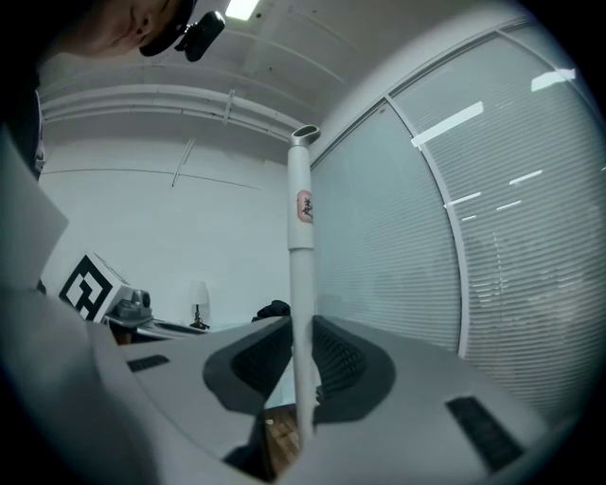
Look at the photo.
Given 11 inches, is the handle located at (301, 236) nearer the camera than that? Yes
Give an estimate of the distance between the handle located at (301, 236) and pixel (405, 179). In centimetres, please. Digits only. 85.9
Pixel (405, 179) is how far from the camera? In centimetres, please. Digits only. 65.3
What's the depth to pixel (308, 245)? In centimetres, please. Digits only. 11.5
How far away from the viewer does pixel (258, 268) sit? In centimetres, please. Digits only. 128.7
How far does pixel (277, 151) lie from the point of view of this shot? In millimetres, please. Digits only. 1758
